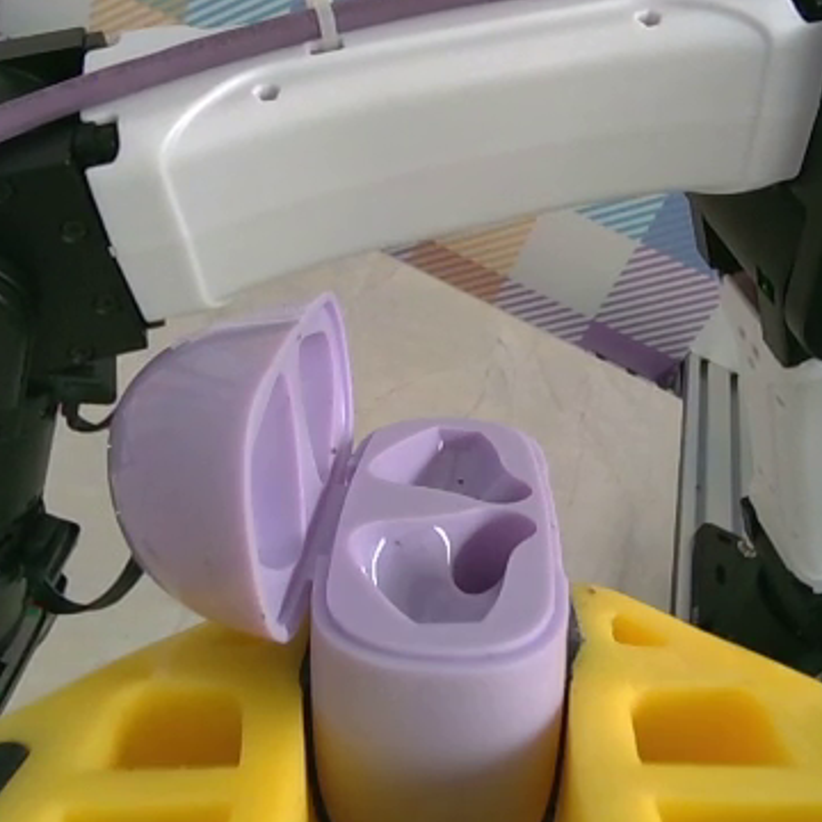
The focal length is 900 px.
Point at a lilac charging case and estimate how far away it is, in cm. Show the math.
Location: (416, 544)
Edges: (210, 331), (549, 787)
Size in the image = sqrt((549 - 210)**2 + (787 - 331)**2) = 568 px
True size ~ 4.7 cm
Depth = focal length * true size / size in the image = 900 * 4.7 / 568 = 7.4 cm
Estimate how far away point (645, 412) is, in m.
0.716
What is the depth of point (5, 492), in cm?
25.9
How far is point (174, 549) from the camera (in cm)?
7.2
